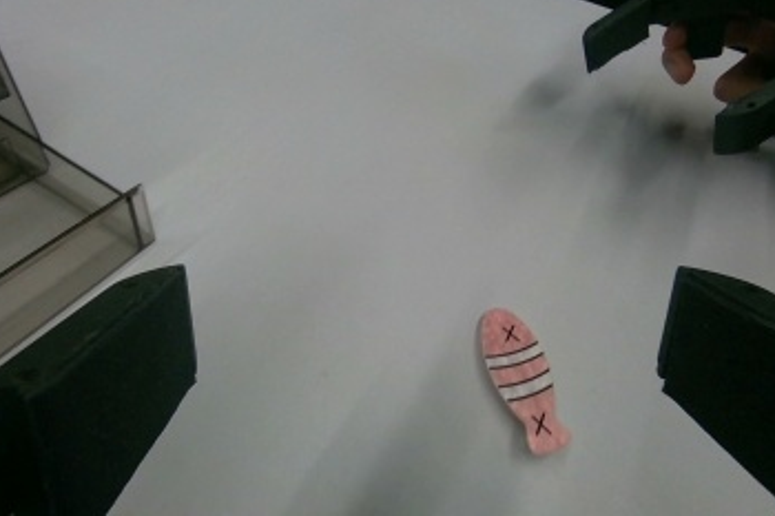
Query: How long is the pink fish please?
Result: about 56mm
